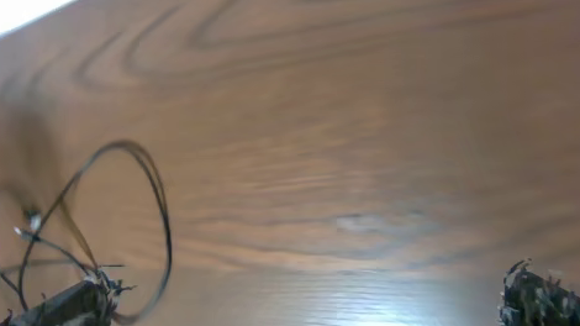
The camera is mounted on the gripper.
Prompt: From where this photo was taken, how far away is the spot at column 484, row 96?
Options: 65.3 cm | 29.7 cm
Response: 29.7 cm

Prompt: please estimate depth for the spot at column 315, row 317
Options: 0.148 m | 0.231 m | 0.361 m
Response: 0.361 m

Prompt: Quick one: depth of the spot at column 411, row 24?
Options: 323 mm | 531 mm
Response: 323 mm

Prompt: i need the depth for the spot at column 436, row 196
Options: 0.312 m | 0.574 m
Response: 0.312 m

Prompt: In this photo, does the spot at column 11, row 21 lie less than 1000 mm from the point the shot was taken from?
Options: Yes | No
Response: Yes

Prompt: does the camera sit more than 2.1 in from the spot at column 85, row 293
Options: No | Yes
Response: Yes

